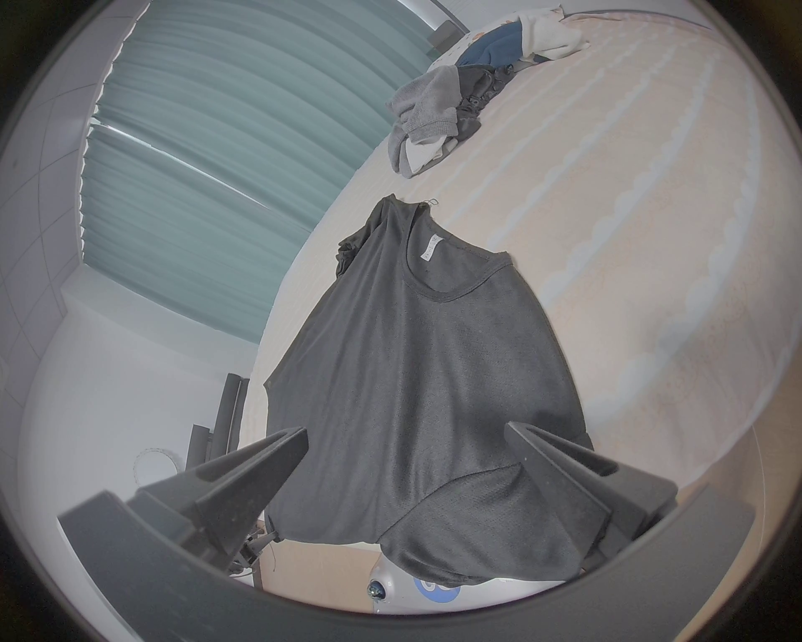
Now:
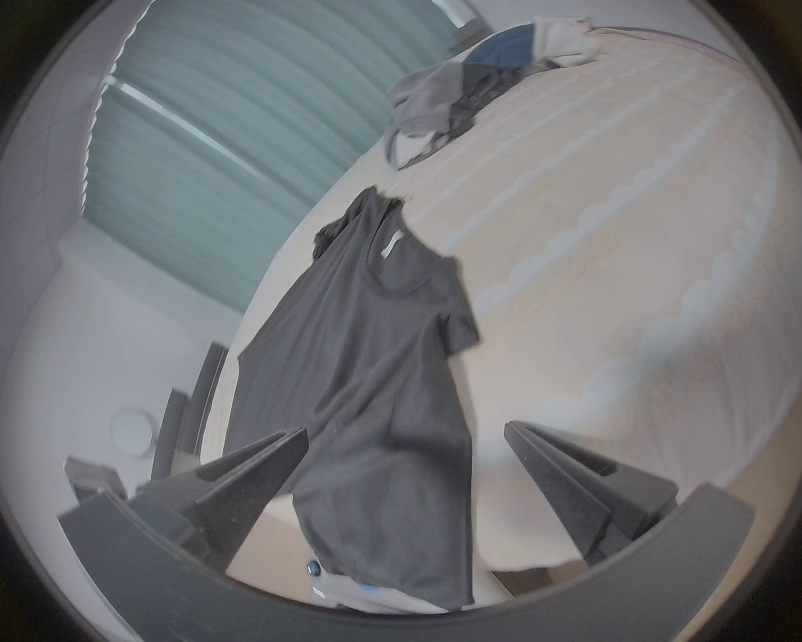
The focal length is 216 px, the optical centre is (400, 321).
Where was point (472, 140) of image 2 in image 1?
[484, 140]
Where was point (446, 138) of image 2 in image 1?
[455, 141]
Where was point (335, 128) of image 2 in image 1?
[327, 147]
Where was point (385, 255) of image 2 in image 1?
[427, 258]
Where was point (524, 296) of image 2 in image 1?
[586, 279]
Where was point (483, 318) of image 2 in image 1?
[552, 303]
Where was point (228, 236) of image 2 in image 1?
[234, 266]
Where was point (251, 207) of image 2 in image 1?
[254, 235]
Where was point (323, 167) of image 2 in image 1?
[319, 187]
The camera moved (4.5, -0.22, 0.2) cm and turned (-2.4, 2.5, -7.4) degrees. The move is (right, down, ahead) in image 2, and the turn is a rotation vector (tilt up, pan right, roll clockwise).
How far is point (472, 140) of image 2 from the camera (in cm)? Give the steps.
Same point in image 1: (484, 140)
Lens distortion: too large to triangulate
Depth by eye ≈ 24.2 cm
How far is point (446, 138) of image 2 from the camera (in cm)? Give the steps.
Same point in image 1: (455, 141)
Lens distortion: too large to triangulate
Depth by eye ≈ 28.9 cm
